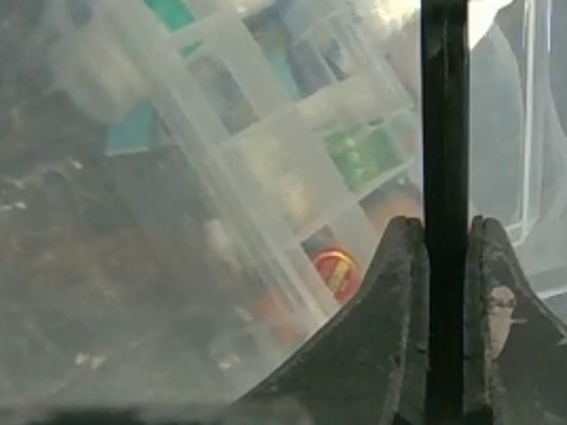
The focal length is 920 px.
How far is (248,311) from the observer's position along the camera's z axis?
1.563 feet

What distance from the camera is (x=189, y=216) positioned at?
0.475 meters

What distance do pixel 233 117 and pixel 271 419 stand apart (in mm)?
324

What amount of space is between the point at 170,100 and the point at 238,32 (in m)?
0.038

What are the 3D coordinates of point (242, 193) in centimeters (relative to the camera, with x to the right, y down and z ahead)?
(-1.4, -0.8, 35.3)

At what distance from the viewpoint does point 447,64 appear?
11.6 centimetres

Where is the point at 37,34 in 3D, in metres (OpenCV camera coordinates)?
(-0.116, -0.087, 0.464)

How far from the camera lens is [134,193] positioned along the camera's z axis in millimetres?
466

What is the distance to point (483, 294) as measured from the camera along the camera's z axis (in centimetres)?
10.6

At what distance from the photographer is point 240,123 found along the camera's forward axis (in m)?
0.358

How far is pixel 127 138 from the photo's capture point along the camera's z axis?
47.1 cm

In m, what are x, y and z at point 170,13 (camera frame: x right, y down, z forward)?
(-0.042, -0.076, 0.357)

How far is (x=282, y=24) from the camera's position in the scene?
1.242 ft

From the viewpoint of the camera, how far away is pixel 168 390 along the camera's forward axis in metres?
0.453
